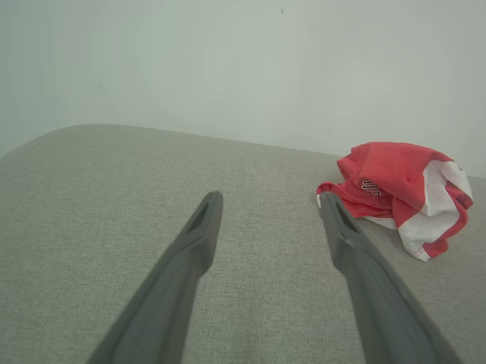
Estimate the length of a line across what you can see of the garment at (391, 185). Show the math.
Physical size ≈ 14.7 cm
Opposite edges: (341, 158), (464, 224)
Apparent size = √((464 - 341)² + (224 - 158)²) = 140 px
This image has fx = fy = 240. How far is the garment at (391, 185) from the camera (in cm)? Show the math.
Distance = focal length · physical size / apparent size = 240 · 14.7 / 140 = 25.2 cm
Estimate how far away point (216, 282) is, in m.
0.205
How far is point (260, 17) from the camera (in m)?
0.526
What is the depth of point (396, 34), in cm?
55.2
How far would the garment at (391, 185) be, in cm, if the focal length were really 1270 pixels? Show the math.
Distance = focal length · physical size / apparent size = 1270 · 14.7 / 140 = 133.3 cm
